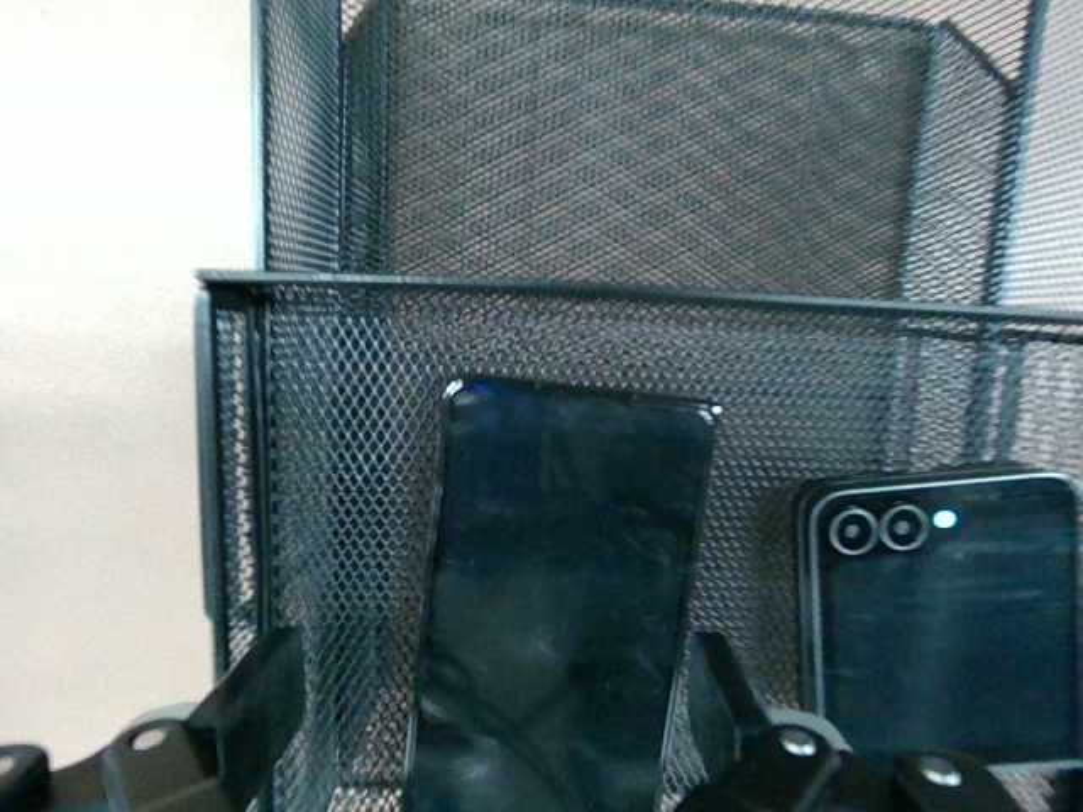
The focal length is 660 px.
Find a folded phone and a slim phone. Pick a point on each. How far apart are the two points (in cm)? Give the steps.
Folded phone: at (946, 591), depth ~ 17.2 cm
Slim phone: at (569, 591), depth ~ 17.5 cm
Offset across the image ~ 10.0 cm
Depth offset = 17.5 - 17.2 = 0.3 cm
Total distance = sqrt(offset across the image**2 + depth offset**2) = sqrt(10.0**2 + 0.3**2) = 10.0 cm
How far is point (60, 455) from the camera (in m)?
0.300
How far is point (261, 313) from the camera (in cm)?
16.2
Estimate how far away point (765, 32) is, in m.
0.286
